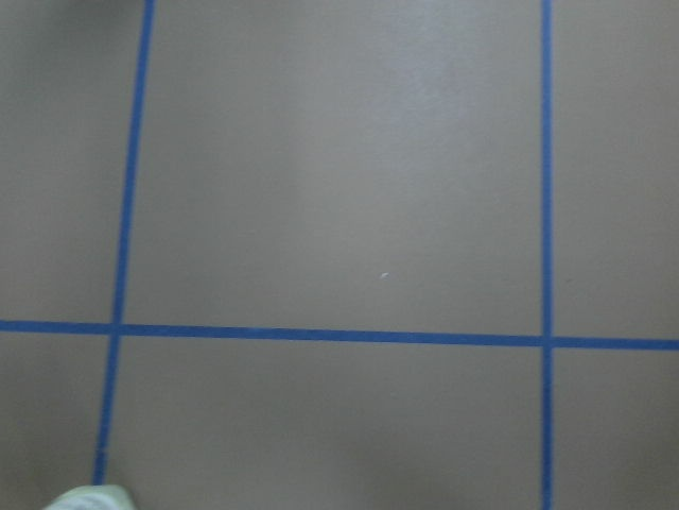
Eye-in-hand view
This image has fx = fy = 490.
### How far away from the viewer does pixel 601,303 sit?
46.1 cm

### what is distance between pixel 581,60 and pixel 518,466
40.0 cm

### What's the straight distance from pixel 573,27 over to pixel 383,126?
22.5 cm

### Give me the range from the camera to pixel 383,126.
47.6 cm

